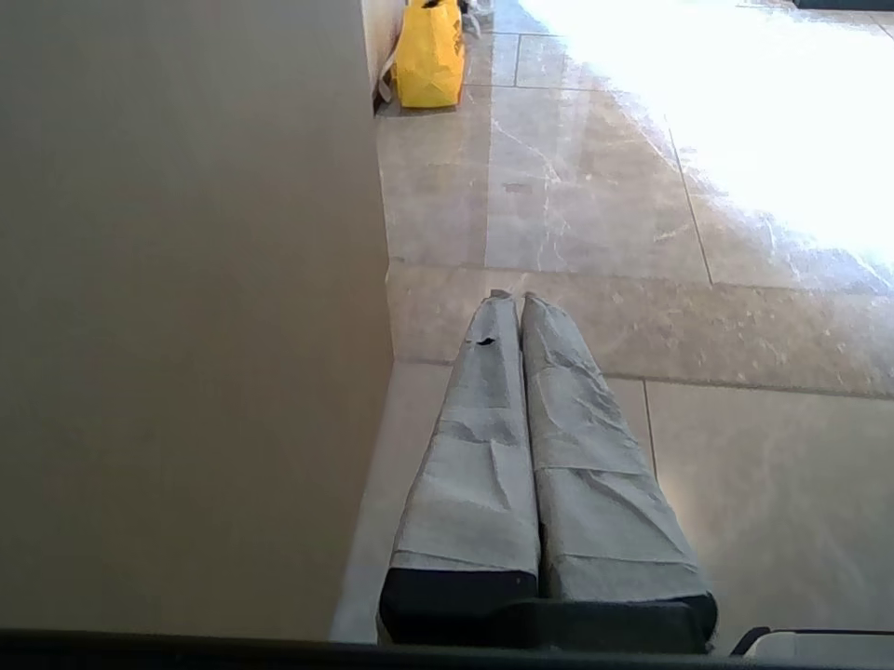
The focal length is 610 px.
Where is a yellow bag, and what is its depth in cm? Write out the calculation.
Pixel: (427, 59)
Edges: (395, 53), (464, 53)
Size in the image = 464 - 395 = 69 px
Actual size: about 18.7 cm
Distance = focal length * actual size / size in the image = 610 * 18.7 / 69 = 165.3 cm
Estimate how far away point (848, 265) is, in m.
1.20
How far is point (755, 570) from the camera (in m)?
0.78
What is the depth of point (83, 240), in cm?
25.6
